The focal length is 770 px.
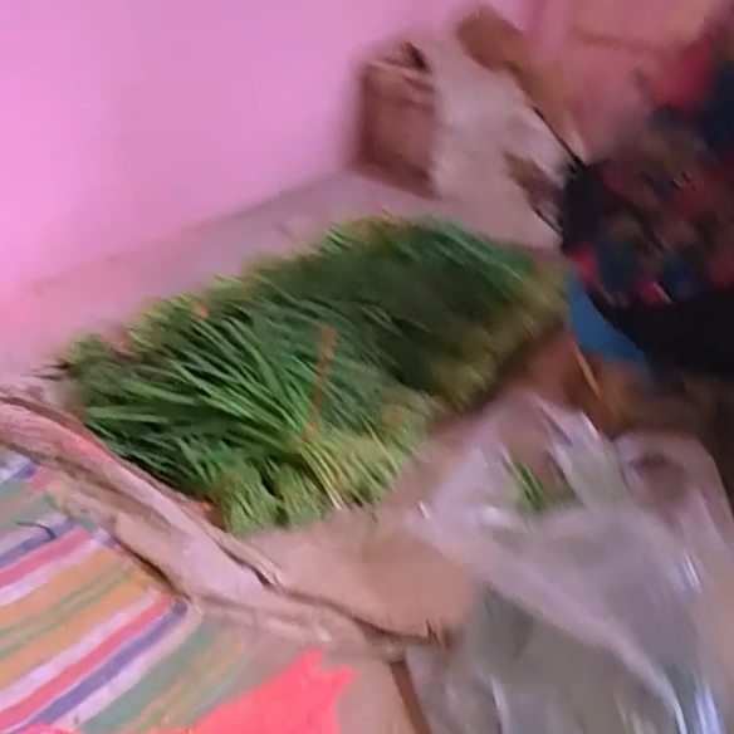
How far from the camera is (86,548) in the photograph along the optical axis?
1118 mm

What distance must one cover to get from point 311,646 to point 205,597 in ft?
0.535

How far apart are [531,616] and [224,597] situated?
41.4cm

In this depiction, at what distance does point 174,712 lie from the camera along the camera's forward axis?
92.4cm

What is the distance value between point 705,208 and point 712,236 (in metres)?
0.043

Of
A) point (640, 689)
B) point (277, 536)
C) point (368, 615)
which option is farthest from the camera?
point (277, 536)

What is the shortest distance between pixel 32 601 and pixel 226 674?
11.86 inches

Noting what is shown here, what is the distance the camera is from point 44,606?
3.436ft

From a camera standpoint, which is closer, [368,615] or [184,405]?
[368,615]

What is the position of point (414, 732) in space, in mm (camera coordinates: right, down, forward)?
(57, 439, 923)

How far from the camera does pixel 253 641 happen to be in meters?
1.019

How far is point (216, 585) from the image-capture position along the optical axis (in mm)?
1072

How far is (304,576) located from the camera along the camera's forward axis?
3.584 feet

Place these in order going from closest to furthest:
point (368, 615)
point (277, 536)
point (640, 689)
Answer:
1. point (640, 689)
2. point (368, 615)
3. point (277, 536)

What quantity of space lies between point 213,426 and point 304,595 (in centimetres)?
33.1

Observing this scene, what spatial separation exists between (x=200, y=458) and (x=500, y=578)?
1.678ft

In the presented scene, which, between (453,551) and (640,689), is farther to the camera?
(453,551)

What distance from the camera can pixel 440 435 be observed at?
141.5cm

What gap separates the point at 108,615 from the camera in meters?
1.056

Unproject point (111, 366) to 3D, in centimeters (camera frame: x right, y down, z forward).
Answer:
(-46.9, -0.1, 140.6)

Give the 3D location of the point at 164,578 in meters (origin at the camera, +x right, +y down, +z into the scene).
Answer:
(-0.287, 0.300, 1.086)

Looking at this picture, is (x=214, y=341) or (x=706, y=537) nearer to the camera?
(x=706, y=537)

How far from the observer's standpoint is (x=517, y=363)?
5.464 ft
